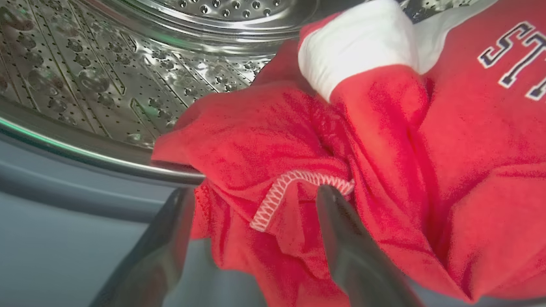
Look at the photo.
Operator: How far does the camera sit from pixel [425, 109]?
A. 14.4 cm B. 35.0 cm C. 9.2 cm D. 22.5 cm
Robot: A
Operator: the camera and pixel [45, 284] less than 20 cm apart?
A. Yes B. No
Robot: A
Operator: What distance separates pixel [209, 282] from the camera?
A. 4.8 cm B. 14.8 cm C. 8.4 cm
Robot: B
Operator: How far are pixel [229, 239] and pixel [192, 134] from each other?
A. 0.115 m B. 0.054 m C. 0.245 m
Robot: B
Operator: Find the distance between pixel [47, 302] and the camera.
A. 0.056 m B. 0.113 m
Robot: B
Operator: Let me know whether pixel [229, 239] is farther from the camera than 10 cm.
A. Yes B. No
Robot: A
